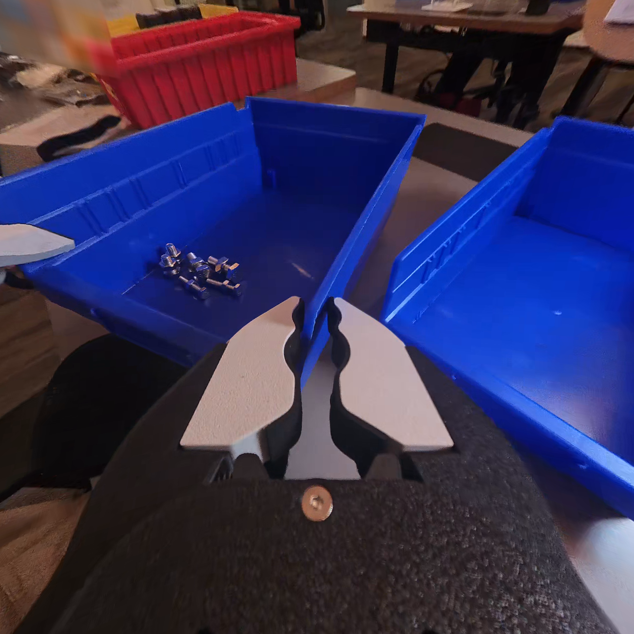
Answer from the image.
less depth (the surface at <262, 20> vs the surface at <366, 371>) ... The surface at <366, 371>.
the surface at <450, 83> z distance from camera ... 170.7 cm.
est. distance the surface at <455, 1> to the surface at <21, 299> ... 278.9 cm.
the surface at <469, 445> distance from the surface at <366, 371> ... 3.2 cm.
the surface at <21, 299> observed depth ... 140.5 cm.
depth of the surface at <217, 48> ... 51.8 cm.
